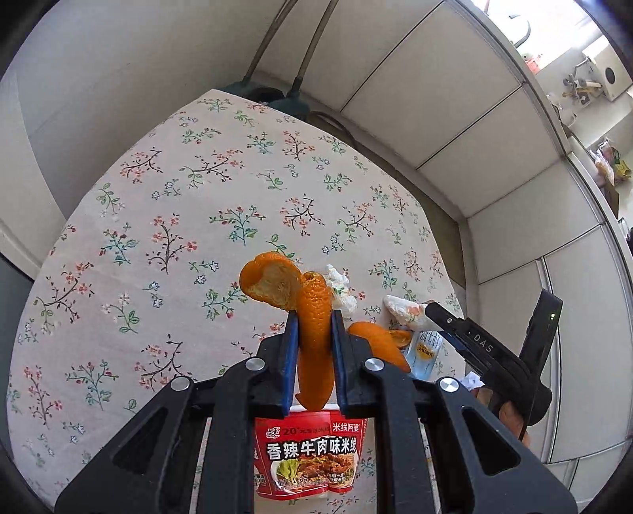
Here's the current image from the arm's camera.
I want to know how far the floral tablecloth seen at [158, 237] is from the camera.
About 8 inches.
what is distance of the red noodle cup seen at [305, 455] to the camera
I'd estimate 6 inches.
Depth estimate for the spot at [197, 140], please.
About 10 inches from the camera.
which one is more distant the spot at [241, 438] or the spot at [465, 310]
The spot at [465, 310].
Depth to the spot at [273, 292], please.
Maybe 5 inches.
